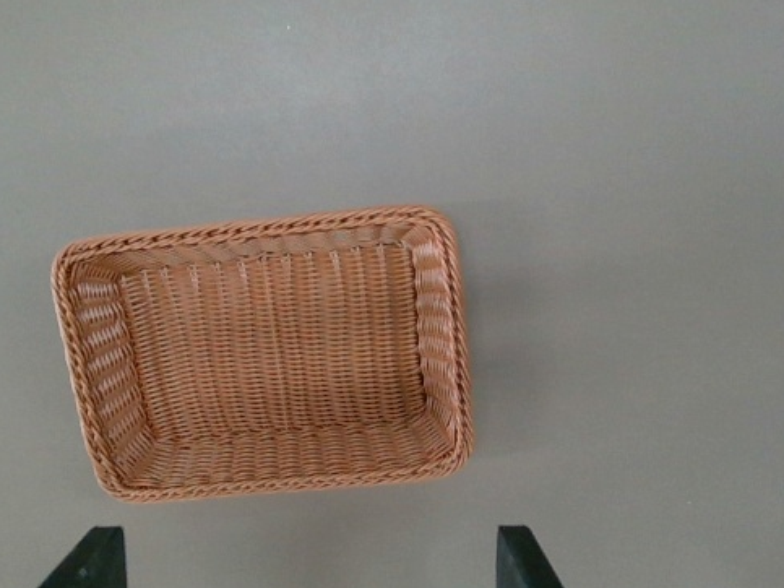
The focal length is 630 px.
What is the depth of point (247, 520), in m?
0.629
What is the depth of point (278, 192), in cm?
56.2
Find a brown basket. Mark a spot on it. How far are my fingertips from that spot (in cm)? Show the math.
Where the fingertips would meet: at (312, 540), depth ~ 16.4 cm
Brown basket: at (445, 328), depth ~ 54.3 cm
Forward = object depth - fingertip depth = 54.3 - 16.4 = 37.9 cm
Right of the fingertips ~ 9.1 cm
Down from the fingertips ~ -4.0 cm
Distance = sqrt(forward**2 + right**2 + down**2) = sqrt(37.9**2 + 9.1**2 + (-4.0)**2) = 39.2 cm
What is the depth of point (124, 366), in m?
0.589
